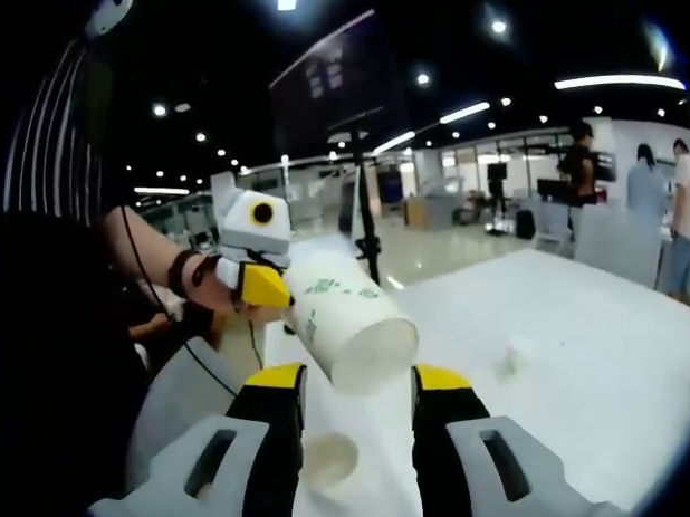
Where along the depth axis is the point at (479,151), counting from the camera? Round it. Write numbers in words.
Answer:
Five hundred two centimetres
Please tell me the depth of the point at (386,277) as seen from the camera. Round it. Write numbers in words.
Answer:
Three hundred twenty centimetres
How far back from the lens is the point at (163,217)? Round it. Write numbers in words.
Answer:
Five hundred thirty-two centimetres
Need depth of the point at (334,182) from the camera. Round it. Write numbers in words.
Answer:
Six hundred fifty-five centimetres
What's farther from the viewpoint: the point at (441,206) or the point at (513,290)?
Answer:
The point at (441,206)
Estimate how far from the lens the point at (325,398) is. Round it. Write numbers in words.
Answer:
Thirty-seven centimetres
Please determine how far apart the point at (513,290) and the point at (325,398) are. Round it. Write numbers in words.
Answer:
Sixty-two centimetres
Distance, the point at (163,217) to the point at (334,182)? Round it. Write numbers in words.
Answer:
Five hundred twenty centimetres
